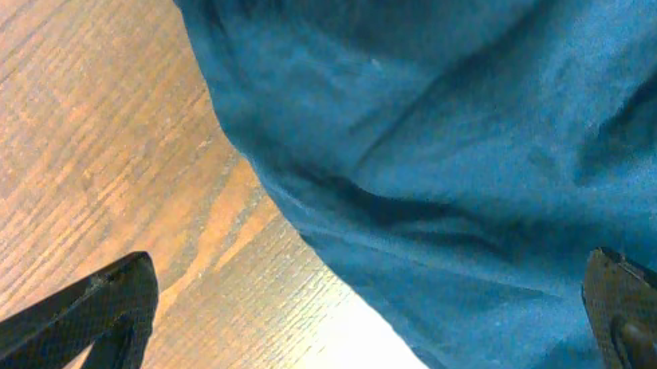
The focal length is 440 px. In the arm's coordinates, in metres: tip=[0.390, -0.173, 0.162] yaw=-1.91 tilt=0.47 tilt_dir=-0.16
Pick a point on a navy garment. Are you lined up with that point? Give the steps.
Navy garment: at (499, 55)
Where the gripper would land: (389, 206)
Offset right in the image ~ 0.047 m
Offset up in the image ~ 0.069 m
Image right, in the arm's axes = (cos(yaw), sin(yaw)) = (cos(-1.91), sin(-1.91)) = (-0.333, -0.943)
Image up, in the arm's axes = (-sin(yaw), cos(yaw)) = (0.943, -0.333)
Move = offset right * image right + offset up * image up = 0.047 * (-0.333, -0.943) + 0.069 * (0.943, -0.333) = (0.049, -0.067) m
Target = tip + move = (0.390, -0.173) + (0.049, -0.067) = (0.439, -0.240) m
Distance to move = sqrt(0.049**2 + (-0.067)**2) = 0.083 m
Lined up (within 0.02 m)? 0.083 >= 0.02, so no
